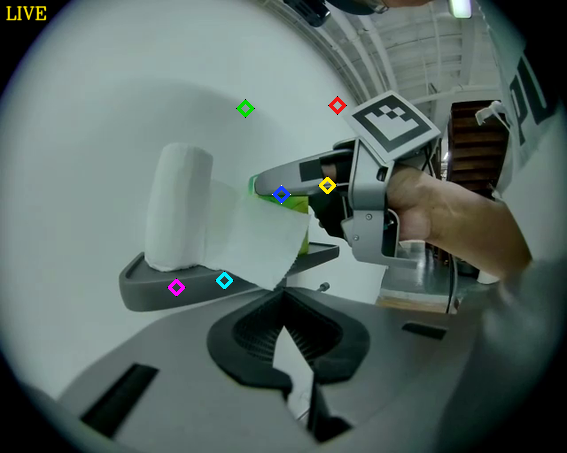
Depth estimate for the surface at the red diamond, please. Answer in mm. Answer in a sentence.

I'd say 545 millimetres.

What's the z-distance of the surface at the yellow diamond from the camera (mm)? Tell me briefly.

123 millimetres or so.

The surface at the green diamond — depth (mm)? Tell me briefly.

About 199 millimetres.

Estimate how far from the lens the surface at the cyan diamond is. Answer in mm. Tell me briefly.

Maybe 88 millimetres.

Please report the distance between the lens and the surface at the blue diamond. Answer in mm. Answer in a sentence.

The surface at the blue diamond sits about 137 millimetres away.

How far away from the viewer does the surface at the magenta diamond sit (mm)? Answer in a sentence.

That's 65 millimetres.

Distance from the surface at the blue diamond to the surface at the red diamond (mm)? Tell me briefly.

Roughly 792 millimetres in a straight line.

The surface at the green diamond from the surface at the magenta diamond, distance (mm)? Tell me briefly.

Approximately 293 millimetres.

